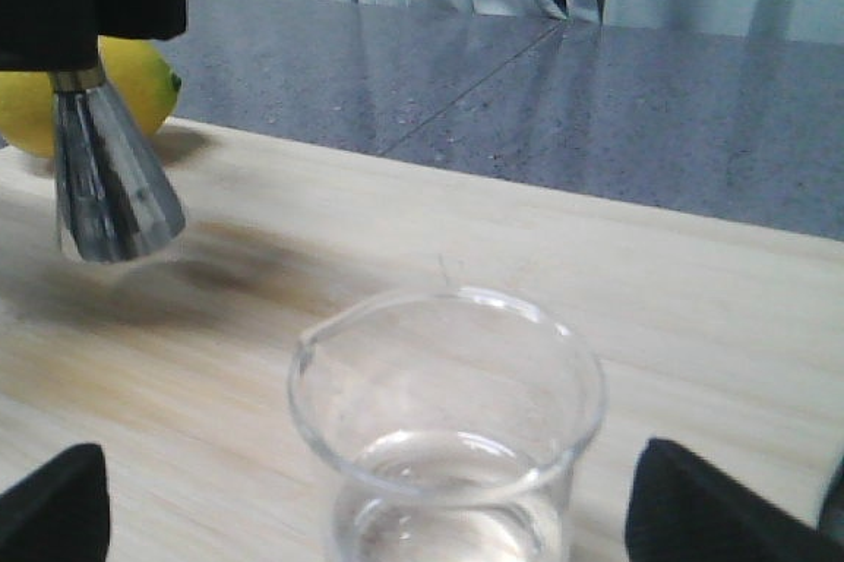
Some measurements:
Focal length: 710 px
Going 50 cm along the direction the fingers point: short of the lemon at pixel <16, 100> still?
Answer:
No.
left or right for the lemon at pixel <16, 100>
Answer in a sentence.
Answer:
Horizontally, the lemon at pixel <16, 100> is offset from the gripper to the left.
